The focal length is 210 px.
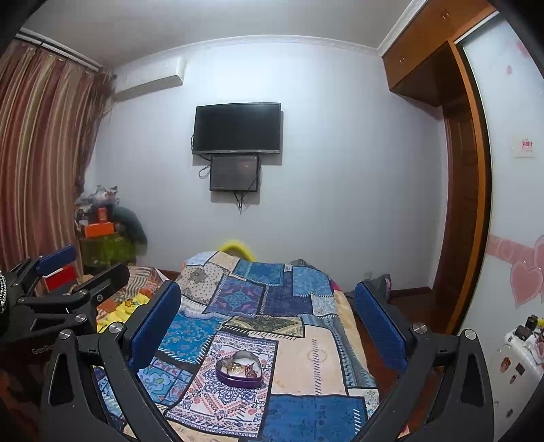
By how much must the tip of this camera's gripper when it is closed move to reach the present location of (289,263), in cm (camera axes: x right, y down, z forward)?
(13.2, 17.5, 99.7)

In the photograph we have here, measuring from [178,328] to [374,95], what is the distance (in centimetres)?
221.8

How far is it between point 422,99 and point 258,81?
1674 millimetres

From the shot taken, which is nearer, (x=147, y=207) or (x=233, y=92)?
(x=233, y=92)

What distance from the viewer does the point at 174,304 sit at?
11.0 centimetres

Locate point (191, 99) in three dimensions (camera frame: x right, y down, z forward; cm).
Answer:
(-68.4, -117.0, 163.1)

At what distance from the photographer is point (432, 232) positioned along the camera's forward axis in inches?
65.00

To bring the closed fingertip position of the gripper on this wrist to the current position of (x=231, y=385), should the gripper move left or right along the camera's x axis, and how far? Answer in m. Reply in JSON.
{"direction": "left", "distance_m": 0.070}

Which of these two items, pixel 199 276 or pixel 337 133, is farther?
pixel 337 133

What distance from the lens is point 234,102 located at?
5.297ft

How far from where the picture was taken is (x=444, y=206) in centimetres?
155.8

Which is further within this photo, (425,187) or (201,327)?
(425,187)

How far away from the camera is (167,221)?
181.1cm

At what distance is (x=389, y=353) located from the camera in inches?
2.95

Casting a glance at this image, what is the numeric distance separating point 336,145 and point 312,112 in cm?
34.6

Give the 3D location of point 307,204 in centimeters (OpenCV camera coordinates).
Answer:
(34.8, -16.5, 171.1)

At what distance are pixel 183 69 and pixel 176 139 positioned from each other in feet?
2.52

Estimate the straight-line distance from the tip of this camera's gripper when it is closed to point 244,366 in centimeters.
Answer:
38.2

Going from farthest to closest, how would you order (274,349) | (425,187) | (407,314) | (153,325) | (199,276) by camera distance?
(425,187) > (407,314) > (199,276) > (274,349) > (153,325)

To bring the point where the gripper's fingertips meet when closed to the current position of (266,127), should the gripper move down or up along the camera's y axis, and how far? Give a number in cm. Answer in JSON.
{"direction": "up", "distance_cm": 81.7}

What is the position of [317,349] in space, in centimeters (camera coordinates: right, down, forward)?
(14.1, 33.9, 48.6)

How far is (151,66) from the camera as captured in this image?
1447mm

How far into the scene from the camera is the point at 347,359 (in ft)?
1.43

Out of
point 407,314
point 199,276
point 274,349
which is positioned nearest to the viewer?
point 274,349

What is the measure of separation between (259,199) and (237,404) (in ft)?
5.07

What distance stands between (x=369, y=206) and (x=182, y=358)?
175.2 centimetres

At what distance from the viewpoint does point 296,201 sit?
5.618ft
